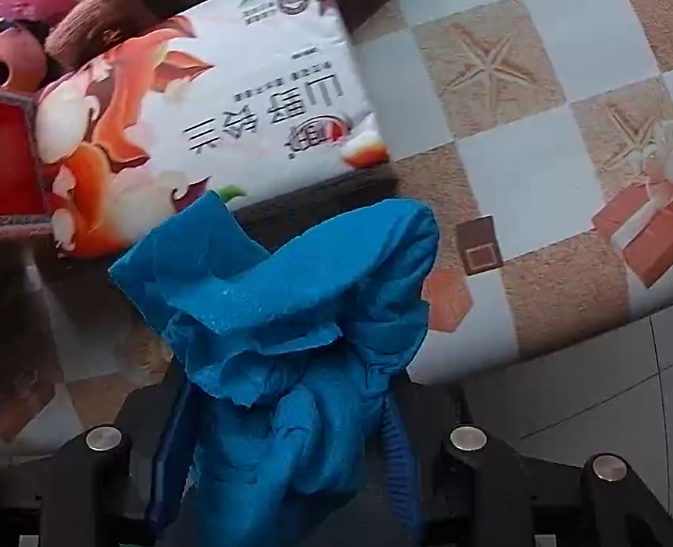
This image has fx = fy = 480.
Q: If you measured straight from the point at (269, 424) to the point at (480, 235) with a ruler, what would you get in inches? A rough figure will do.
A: ~6 inches
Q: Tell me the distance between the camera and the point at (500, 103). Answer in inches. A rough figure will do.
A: ~9 inches
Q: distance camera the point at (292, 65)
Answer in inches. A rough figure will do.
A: ~7 inches
